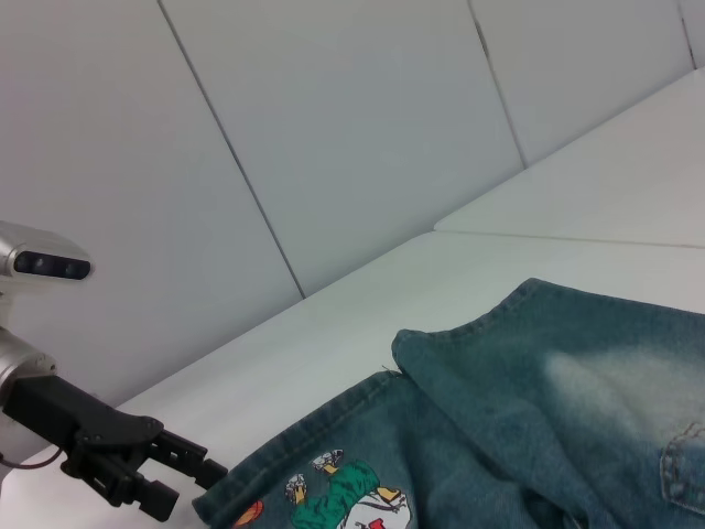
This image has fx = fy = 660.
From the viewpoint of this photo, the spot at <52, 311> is 76.5 cm away.
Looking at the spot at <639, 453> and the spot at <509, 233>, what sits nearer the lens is the spot at <639, 453>.
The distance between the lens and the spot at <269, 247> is 85.5 cm.
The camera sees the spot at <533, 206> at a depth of 82.0 cm.
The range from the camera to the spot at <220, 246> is 83.0 cm.
